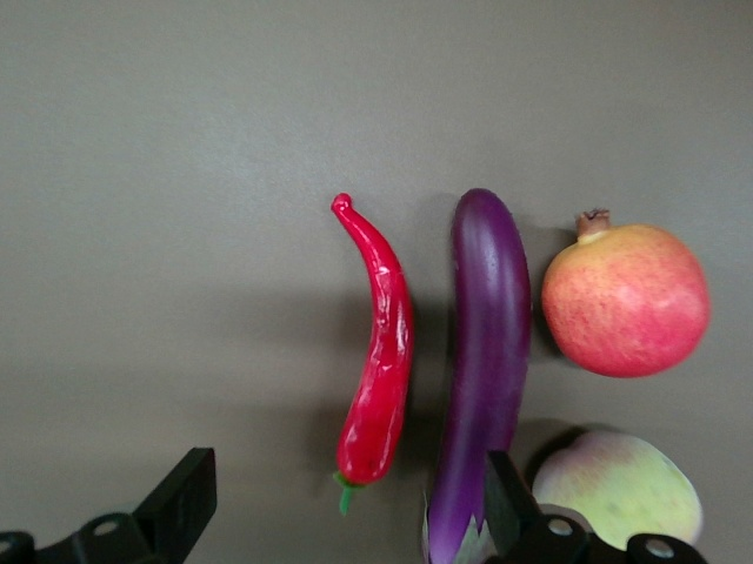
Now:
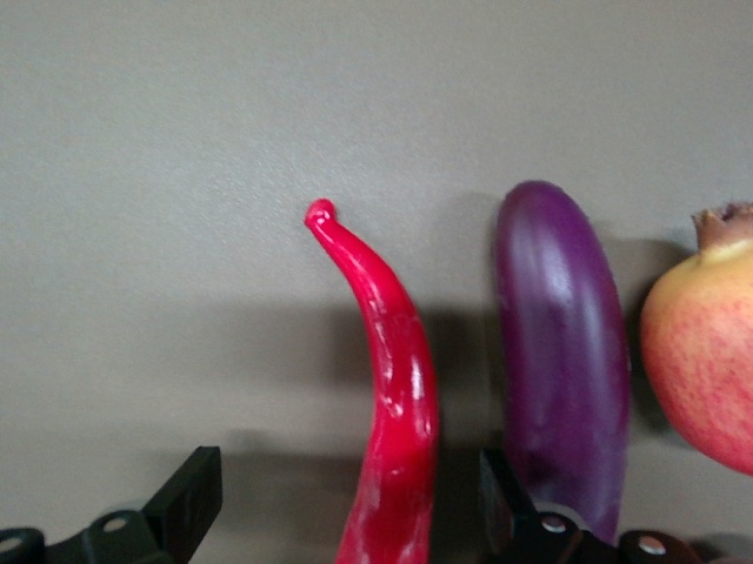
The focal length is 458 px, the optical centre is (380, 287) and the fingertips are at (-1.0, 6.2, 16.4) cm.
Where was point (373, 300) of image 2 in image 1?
[375, 260]
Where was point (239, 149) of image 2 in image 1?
[288, 157]
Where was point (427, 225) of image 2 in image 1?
[411, 213]
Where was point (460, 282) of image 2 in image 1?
[431, 251]
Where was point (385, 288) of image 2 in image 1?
[383, 253]
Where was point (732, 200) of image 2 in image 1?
[598, 206]
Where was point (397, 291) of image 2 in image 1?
[390, 256]
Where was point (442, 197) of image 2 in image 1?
[422, 195]
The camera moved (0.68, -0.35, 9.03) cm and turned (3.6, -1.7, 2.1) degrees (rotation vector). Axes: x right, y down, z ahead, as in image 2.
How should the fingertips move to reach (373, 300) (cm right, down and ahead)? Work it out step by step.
Same point in image 1: (375, 260)
Lens distortion: small, but the point shifts too little to triangulate reliably
Depth ≈ 16.0 cm
Right of the camera = (x − centre x) × depth ÷ focal length = (373 − 380) × 16.0 ÷ 458 = -0.2 cm
Down from the camera = (y − centre y) × depth ÷ focal length = (300 − 287) × 16.0 ÷ 458 = 0.5 cm
From the fingertips = (right, down, depth) − fingertips = (-0.2, 0.5, 16.0) − (-1.0, 6.2, 16.4) = (0.8, -5.7, -0.4) cm
Would closing now pinch that exact spot? no
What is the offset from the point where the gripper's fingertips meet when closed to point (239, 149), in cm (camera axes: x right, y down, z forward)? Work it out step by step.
Same point in image 1: (288, 157)
Lens distortion: small
Corrected for the turn = (288, 157) rotated by (-3.6, 1.7, -2.1) degrees = (299, 191)
Parallax in x = 299 − 239 = 60 px
Pixels from centre = 299 − 380 = -81 px
Depth = (focal length × move right − pixels from centre × move ahead) ÷ parallax = (458 × 0.68 − (-81) × 9.03) ÷ 60 = (311.44 − (-731.43)) ÷ 60 = 1042.87 ÷ 60 = 17.4 cm
Right of the camera = (x − centre x) × depth ÷ focal length = (239 − 380) × 17.4 ÷ 458 = -5.4 cm
Down from the camera = (y − centre y) × depth ÷ focal length = (149 − 287) × 17.4 ÷ 458 = -5.2 cm
From the fingertips = (right, down, depth) − fingertips = (-5.4, -5.2, 17.4) − (-1.0, 6.2, 16.4) = (-4.4, -11.4, 1.0) cm
Would closing now pinch that exact spot? no
